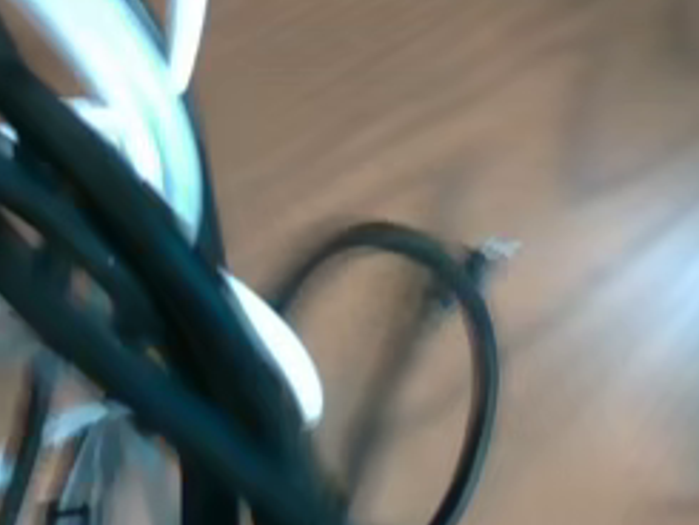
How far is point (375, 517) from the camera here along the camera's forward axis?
0.270m

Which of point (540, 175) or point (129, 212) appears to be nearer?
point (129, 212)

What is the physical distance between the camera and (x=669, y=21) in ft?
1.290

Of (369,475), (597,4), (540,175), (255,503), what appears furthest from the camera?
(597,4)

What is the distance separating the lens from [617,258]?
0.353 metres

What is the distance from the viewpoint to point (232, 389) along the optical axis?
0.089 m

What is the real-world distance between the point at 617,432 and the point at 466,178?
0.110 metres

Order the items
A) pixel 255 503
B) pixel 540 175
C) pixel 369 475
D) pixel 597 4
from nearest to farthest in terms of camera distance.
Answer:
pixel 255 503
pixel 369 475
pixel 540 175
pixel 597 4

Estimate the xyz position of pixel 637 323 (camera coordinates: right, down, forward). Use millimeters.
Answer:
(106, 23, 355)

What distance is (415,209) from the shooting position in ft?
0.970

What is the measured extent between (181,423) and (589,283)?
273mm

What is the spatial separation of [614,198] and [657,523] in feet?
0.397

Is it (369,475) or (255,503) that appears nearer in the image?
(255,503)

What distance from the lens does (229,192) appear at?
0.255 m

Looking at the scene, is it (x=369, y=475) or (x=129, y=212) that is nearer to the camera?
(x=129, y=212)

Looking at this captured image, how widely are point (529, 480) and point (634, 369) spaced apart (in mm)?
69

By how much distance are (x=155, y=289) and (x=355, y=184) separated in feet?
0.639

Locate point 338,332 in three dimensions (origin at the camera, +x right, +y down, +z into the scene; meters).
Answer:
(-0.004, 0.021, 0.271)

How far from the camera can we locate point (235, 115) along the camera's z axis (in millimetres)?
260

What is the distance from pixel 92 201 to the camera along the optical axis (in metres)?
0.092

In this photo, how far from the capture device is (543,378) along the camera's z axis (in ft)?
1.053

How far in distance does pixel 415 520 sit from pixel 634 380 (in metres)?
0.115

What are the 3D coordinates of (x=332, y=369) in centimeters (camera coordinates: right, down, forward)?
(-0.6, 3.1, 26.8)
